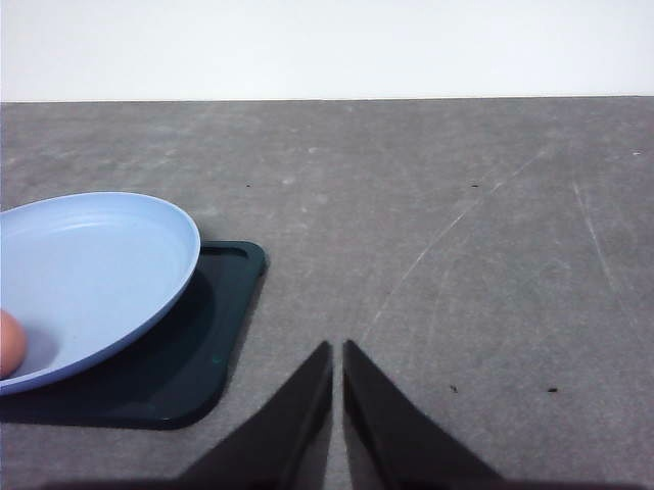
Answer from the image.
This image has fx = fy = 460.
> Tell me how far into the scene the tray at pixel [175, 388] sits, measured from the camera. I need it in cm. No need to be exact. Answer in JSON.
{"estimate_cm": 25}
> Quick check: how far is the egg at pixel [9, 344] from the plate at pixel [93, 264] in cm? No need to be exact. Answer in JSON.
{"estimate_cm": 10}
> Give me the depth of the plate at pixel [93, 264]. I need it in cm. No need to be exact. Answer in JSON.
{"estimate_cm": 34}
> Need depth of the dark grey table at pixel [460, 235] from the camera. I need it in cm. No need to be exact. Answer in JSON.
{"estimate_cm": 38}
